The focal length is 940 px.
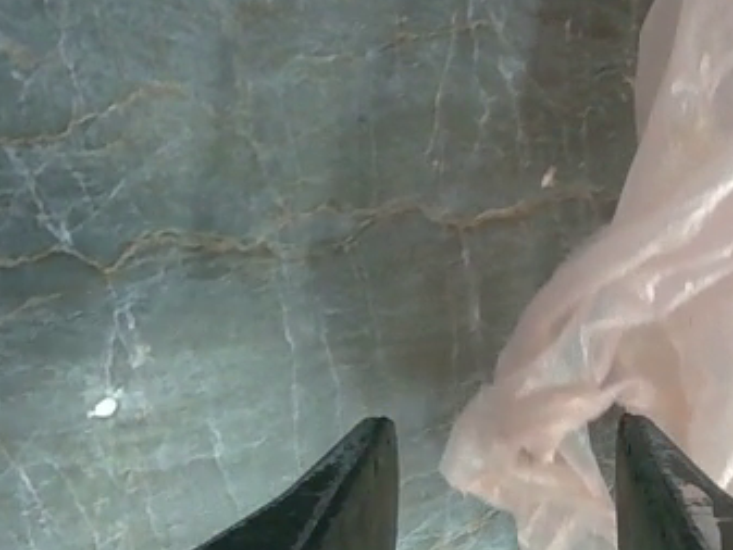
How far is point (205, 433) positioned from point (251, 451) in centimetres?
1.1

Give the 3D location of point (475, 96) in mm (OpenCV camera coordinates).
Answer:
(24, -38, 200)

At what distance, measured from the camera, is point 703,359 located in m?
0.154

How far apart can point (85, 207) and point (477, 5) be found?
0.087 m

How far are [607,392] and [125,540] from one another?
97 mm

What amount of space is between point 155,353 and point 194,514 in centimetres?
3.5

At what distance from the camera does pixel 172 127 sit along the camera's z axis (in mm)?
172

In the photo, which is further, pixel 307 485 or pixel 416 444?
pixel 416 444

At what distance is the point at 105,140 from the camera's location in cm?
16.7

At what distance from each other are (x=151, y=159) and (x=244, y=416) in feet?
0.176

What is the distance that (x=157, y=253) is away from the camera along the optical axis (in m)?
0.176

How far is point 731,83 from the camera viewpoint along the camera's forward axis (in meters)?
0.158

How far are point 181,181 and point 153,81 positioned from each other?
0.018m

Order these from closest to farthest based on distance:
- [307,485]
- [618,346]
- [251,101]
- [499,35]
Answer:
1. [307,485]
2. [618,346]
3. [251,101]
4. [499,35]

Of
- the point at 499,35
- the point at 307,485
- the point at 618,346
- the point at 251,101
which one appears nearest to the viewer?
the point at 307,485

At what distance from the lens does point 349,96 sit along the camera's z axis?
0.186 meters

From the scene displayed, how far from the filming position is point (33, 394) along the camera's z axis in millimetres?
172

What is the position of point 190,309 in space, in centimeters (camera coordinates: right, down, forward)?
(-3.2, 0.7, 18.2)

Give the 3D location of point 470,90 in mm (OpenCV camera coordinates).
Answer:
(22, -39, 199)

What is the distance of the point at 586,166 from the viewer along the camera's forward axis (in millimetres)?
219

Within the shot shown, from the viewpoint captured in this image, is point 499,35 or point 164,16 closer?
point 164,16

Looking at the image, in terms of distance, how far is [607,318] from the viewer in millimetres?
157
